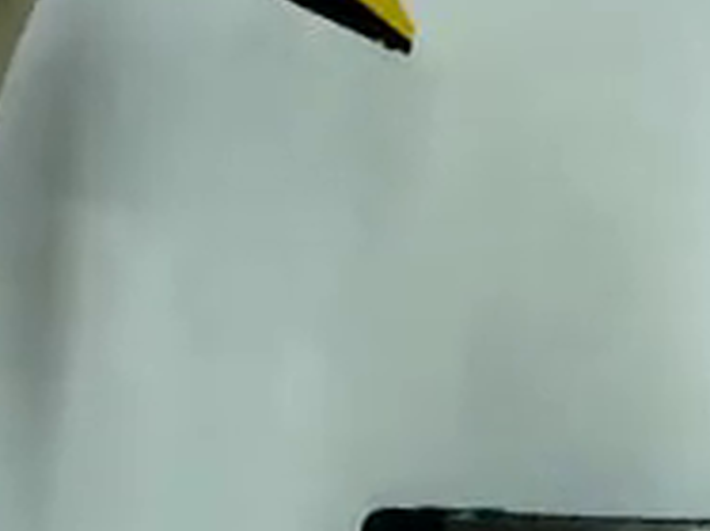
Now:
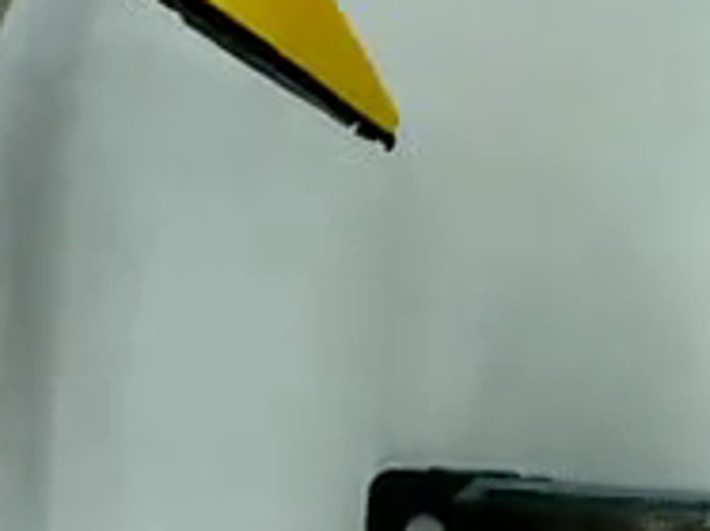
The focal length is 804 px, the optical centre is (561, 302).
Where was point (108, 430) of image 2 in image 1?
[104, 463]
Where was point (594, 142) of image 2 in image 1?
[572, 184]
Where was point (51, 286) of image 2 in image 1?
[49, 324]
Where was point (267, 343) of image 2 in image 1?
[261, 378]
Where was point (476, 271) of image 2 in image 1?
[462, 307]
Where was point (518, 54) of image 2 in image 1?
[499, 103]
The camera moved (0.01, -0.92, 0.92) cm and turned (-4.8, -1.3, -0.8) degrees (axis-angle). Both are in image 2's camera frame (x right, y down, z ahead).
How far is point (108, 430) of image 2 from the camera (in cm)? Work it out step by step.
Match in image 1: (104, 463)
Lens distortion: too large to triangulate
Depth ≈ 20.6 cm
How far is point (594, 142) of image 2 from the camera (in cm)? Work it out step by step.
Match in image 1: (572, 184)
Lens distortion: small
Corrected for the turn = (572, 184) rotated by (4.8, 1.3, 0.8) degrees = (593, 114)
Shift in y = 114 − 142 = -28 px
Pixels from centre = 114 − 302 = -188 px
Depth = (focal length × move down − pixels from centre × move ahead) / shift = (804 × (-0.92) − (-188) × 0.92) / (-28) = (-739.68 − (-172.96)) / (-28) = -566.72 / (-28) = 20.2 cm
